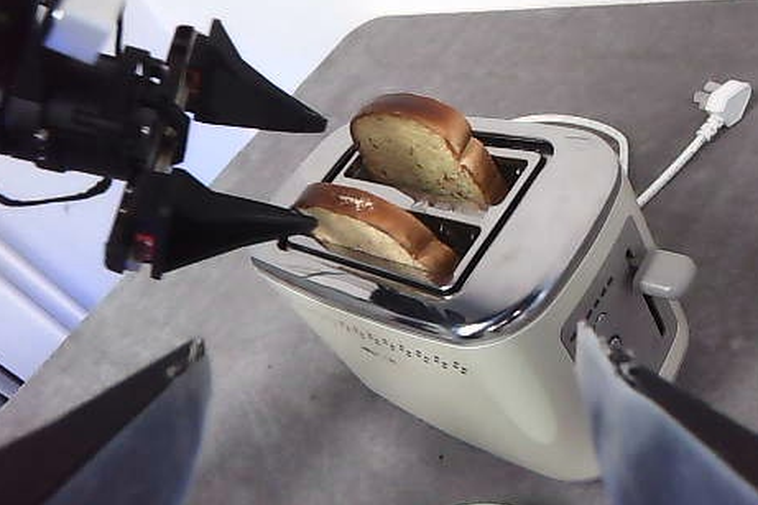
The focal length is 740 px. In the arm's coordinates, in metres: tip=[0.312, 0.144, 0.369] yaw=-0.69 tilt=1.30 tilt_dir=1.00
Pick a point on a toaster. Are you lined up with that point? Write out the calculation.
Toaster: pixel (469, 349)
Spot straight below the gripper: below the picture
Offset right in the picture ≈ -0.040 m
Offset up in the picture ≈ 0.166 m
Picture right, in the arm's axes = (cos(yaw), sin(yaw)) = (cos(-0.69), sin(-0.69)) = (0.771, -0.637)
Picture up, in the arm's axes = (-sin(yaw), cos(yaw)) = (0.637, 0.771)
Move = offset right · picture right + offset up · picture up = -0.040 · (0.771, -0.637) + 0.166 · (0.637, 0.771) = (0.075, 0.153) m
New position = tip + move = (0.312, 0.144) + (0.075, 0.153) = (0.387, 0.297) m
Distance to move = √(0.075² + 0.153²) = 0.170 m
Lined up (within 0.02 m)? 0.170 ≥ 0.02, so no
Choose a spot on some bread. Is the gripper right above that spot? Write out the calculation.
Bread: pixel (416, 143)
Spot straight below the gripper: below the picture
Offset right in the picture ≈ -0.047 m
Offset up in the picture ≈ 0.299 m
Picture right, in the arm's axes = (cos(yaw), sin(yaw)) = (cos(-0.69), sin(-0.69)) = (0.771, -0.637)
Picture up, in the arm's axes = (-sin(yaw), cos(yaw)) = (0.637, 0.771)
Move = offset right · picture right + offset up · picture up = -0.047 · (0.771, -0.637) + 0.299 · (0.637, 0.771) = (0.154, 0.260) m
New position = tip + move = (0.312, 0.144) + (0.154, 0.260) = (0.466, 0.404) m
Distance to move = √(0.154² + 0.260²) = 0.302 m
Lined up (within 0.02 m)? 0.302 ≥ 0.02, so no
